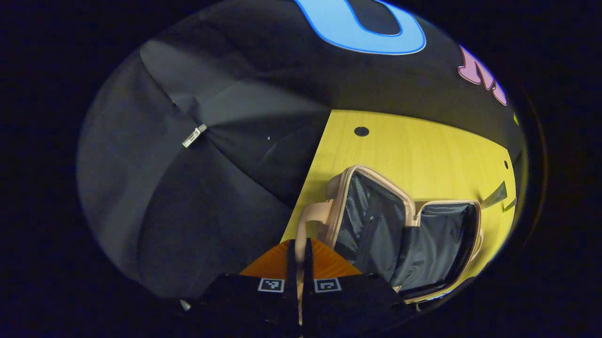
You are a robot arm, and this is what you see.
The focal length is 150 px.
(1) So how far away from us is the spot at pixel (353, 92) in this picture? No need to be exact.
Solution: 0.44 m.
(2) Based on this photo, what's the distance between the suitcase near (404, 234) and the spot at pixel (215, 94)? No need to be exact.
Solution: 0.70 m.
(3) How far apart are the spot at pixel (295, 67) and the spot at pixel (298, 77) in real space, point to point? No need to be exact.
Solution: 0.05 m.
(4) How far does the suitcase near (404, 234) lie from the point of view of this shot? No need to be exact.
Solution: 0.24 m.
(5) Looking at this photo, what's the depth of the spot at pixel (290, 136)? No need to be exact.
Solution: 0.64 m.
